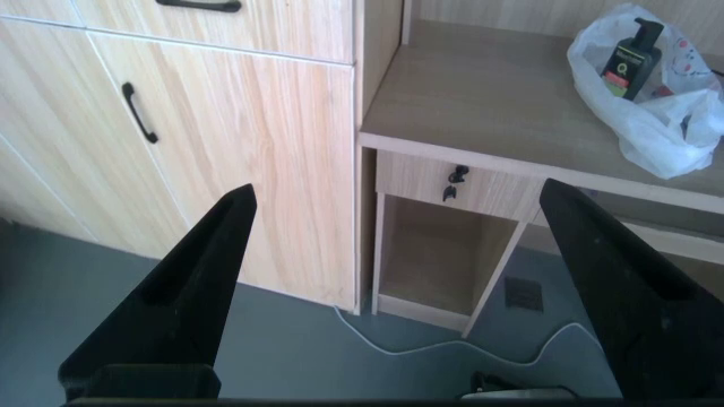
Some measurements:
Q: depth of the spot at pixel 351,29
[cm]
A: 48.5 centimetres
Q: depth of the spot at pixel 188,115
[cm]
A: 66.5 centimetres
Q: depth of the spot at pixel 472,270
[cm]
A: 108.0 centimetres
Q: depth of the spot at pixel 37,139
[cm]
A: 86.3 centimetres
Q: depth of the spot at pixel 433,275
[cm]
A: 107.4 centimetres
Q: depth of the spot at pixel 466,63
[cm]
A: 74.4 centimetres
